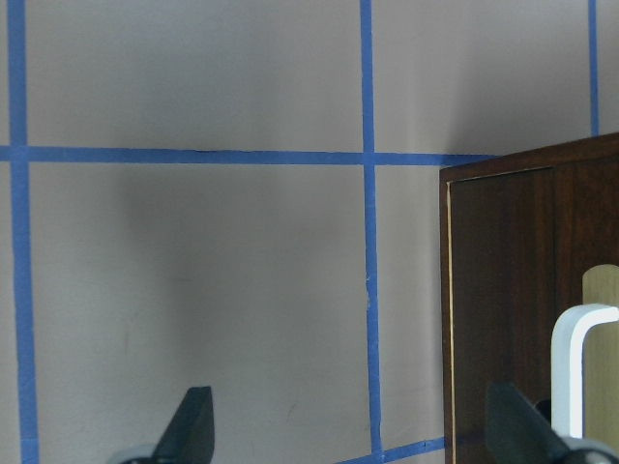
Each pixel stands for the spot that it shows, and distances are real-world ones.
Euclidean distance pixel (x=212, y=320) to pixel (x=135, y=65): 18.1 cm
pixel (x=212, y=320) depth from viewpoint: 31.8 cm
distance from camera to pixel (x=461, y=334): 35.4 cm
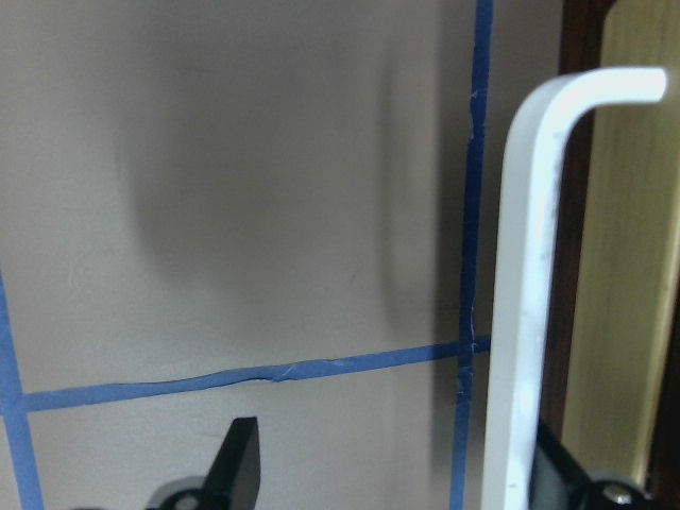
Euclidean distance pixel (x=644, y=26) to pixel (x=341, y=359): 20.5 cm
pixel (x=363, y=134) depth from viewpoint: 25.2 cm
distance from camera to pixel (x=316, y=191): 25.2 cm
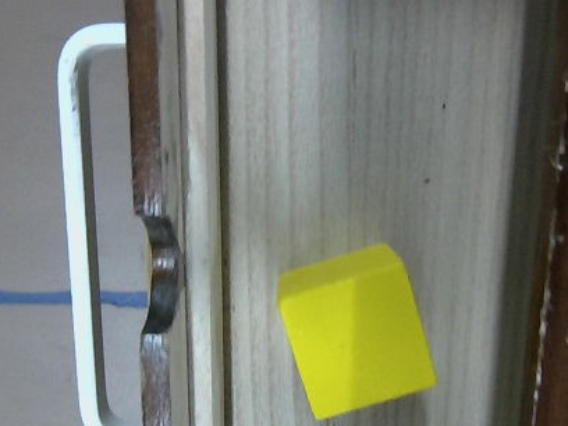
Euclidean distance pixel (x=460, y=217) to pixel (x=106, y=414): 17.0 cm
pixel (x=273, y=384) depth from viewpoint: 28.7 cm
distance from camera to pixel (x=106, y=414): 26.3 cm
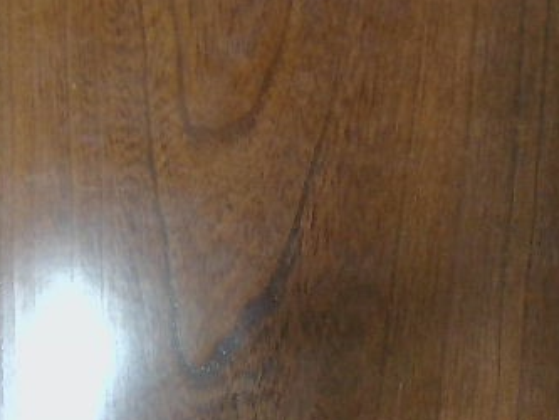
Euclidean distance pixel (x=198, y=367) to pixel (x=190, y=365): 0.3 cm
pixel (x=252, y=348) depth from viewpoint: 28.8 cm
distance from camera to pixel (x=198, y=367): 28.7 cm
